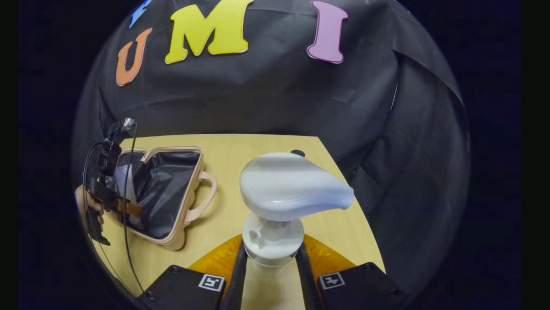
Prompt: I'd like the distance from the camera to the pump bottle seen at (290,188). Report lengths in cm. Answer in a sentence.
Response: It's 7.9 centimetres away.

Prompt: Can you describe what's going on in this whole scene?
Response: A gripper at the bottom of the view is holding or closing around a white pump bottle above a pale wooden table. An open beige suitcase with a dark lining sits on the left, next to another dark device with cables. Behind the table hangs black cloth with colourful letters on it.

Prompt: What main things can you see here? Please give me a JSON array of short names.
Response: ["white pump bottle", "open beige suitcase", "pale wooden table", "black cloth backdrop", "colourful letters", "black device with cables", "gripper fingers"]

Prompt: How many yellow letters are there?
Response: There is one yellow letter.

